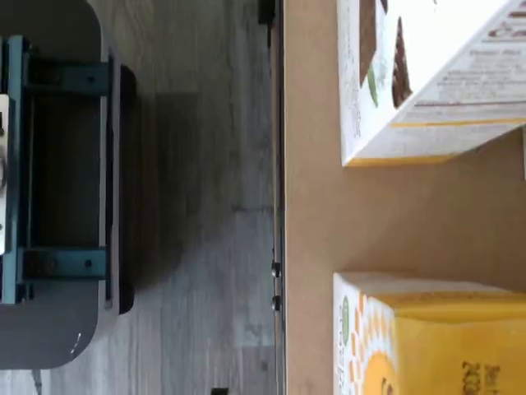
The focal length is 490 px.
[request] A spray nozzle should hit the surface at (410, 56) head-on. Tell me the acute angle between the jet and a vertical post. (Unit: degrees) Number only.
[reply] 90
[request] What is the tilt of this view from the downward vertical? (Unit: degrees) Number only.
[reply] 6
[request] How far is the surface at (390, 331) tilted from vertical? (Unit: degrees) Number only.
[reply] 3
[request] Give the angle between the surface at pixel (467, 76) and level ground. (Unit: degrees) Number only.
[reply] 89
